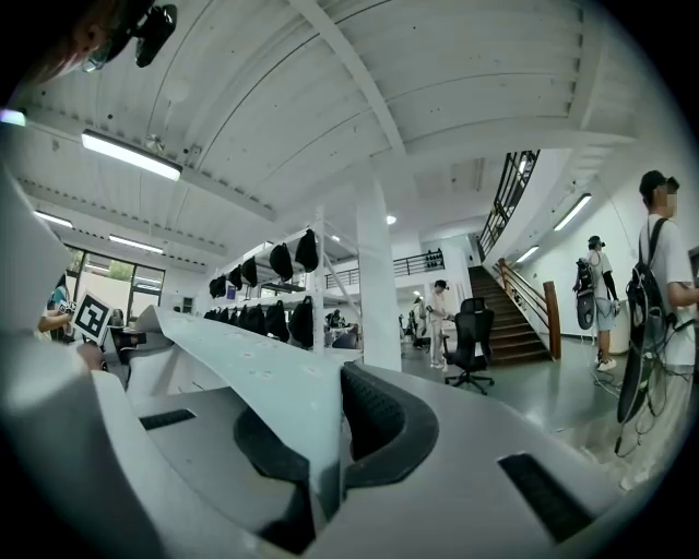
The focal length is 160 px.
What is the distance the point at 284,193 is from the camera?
192.8 centimetres

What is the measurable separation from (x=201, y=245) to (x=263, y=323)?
307.8 cm

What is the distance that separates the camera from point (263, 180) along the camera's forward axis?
5.485 ft

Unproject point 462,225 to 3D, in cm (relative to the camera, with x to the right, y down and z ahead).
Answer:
(456.7, -221.5, 548.6)

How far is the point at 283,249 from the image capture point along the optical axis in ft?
3.470

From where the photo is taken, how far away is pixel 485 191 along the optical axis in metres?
4.415

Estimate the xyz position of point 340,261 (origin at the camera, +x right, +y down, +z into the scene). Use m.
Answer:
(-0.051, -0.198, 1.577)

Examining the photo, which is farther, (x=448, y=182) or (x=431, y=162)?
(x=448, y=182)

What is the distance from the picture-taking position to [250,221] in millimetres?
2382

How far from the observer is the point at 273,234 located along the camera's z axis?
2394 mm

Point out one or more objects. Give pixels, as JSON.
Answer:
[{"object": "tablecloth", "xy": [246, 367]}]

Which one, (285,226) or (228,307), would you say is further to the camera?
(285,226)

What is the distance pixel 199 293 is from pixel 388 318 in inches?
192.05

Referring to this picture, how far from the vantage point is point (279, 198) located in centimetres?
199.2

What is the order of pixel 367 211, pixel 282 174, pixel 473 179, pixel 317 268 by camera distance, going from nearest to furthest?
pixel 317 268
pixel 367 211
pixel 282 174
pixel 473 179

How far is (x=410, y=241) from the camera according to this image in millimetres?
6144

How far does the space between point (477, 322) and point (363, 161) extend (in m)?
2.136

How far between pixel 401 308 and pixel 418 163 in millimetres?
4777
